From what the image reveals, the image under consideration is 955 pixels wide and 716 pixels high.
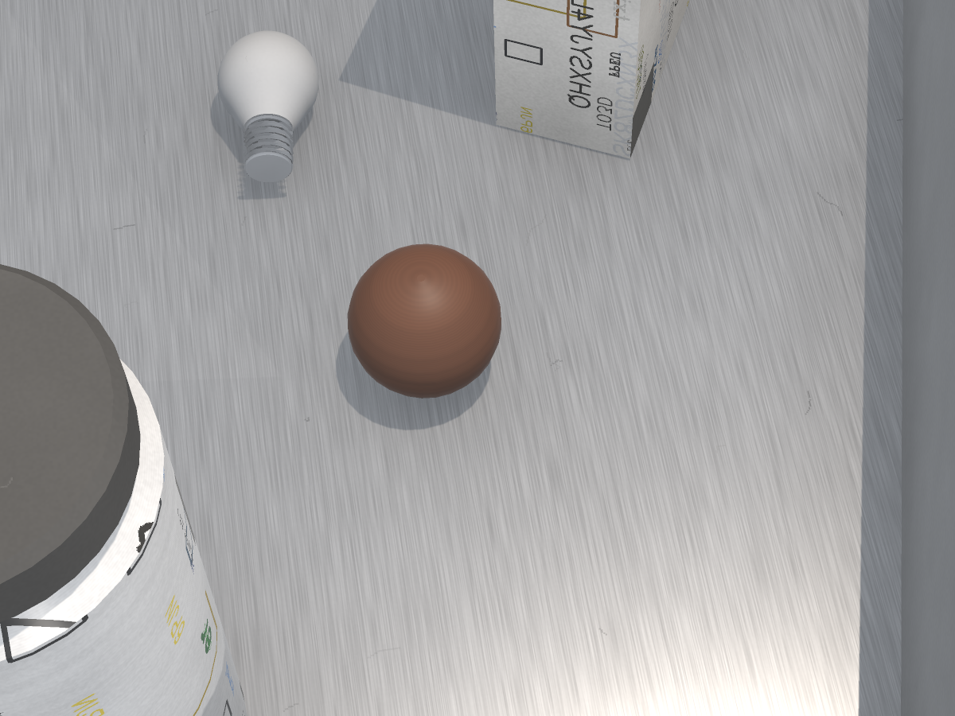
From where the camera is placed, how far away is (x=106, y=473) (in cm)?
30.5

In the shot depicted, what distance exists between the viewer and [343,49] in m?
0.525

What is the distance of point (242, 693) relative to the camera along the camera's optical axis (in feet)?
1.387

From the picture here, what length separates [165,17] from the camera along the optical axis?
0.532m

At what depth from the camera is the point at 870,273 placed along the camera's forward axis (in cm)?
48.5

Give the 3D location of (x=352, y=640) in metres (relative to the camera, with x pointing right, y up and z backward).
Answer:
(-0.027, -0.061, -0.439)

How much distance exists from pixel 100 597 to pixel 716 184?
233 millimetres

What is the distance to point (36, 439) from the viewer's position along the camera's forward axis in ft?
1.007

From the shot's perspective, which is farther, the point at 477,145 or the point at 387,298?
the point at 477,145

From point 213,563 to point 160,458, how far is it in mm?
126

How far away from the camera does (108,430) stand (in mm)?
307

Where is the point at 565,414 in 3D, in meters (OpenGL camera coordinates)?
(0.020, -0.013, -0.467)

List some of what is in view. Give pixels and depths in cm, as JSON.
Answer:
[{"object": "ball", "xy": [424, 321], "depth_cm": 44.3}]

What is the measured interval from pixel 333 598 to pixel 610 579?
60 mm

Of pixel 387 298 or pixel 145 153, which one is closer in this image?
pixel 387 298

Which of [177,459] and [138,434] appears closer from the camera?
[138,434]

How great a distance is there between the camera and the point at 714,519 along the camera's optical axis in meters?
0.452

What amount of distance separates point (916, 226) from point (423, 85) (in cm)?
13.1
